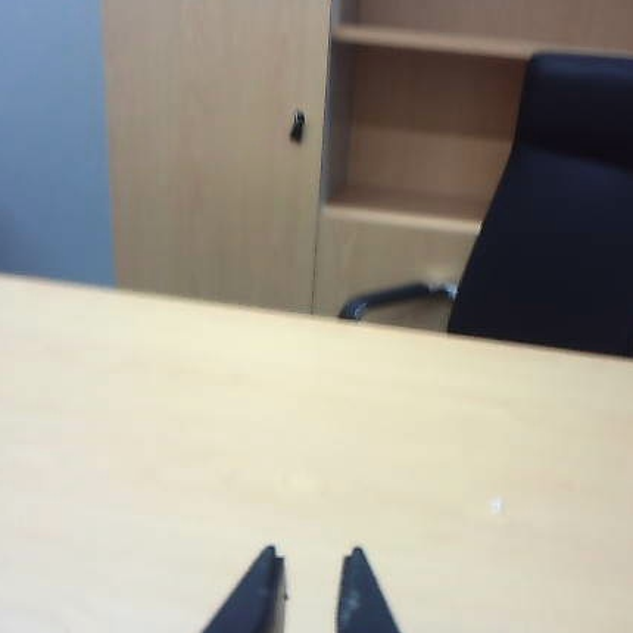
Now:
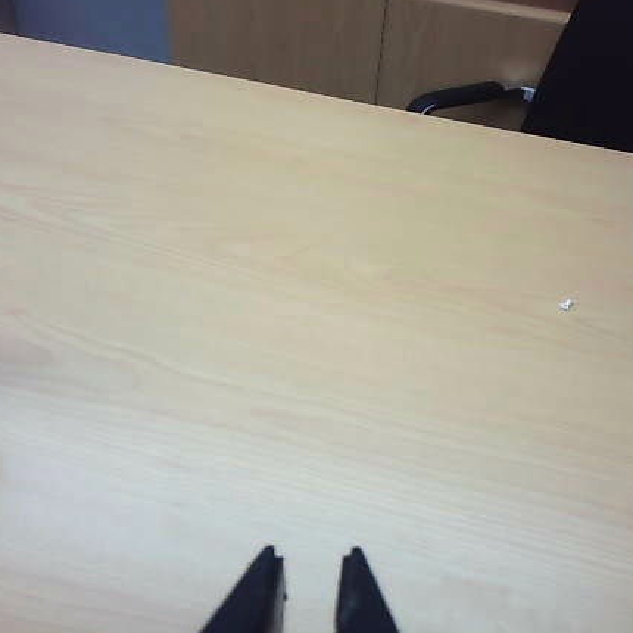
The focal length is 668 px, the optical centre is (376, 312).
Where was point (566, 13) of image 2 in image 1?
[476, 224]
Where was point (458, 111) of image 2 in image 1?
[389, 311]
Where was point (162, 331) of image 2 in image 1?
[97, 573]
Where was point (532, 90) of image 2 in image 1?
[454, 290]
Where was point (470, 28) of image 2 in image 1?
[394, 239]
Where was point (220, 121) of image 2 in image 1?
[162, 344]
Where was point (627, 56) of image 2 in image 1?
[534, 259]
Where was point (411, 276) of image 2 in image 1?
[348, 488]
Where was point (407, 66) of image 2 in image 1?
[340, 273]
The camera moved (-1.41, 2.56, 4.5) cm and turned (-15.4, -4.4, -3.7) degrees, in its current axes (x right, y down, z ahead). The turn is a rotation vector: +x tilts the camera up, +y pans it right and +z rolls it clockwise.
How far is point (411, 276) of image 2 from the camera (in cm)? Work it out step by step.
Same point in image 1: (348, 488)
Lens distortion: small
Without the rotation = (348, 488) rotated by (15.4, 4.4, 3.7) degrees = (394, 304)
Disparity in y = 304 - 276 = 28 px
Pixels from centre = 304 - 312 = -8 px
Depth = (focal length × move down - pixels from centre × move ahead) / disparity = (668 × 2.56 - (-8) × 4.5) / 28 = (1710.08 - (-36)) / 28 = 1746.08 / 28 = 62.4 cm
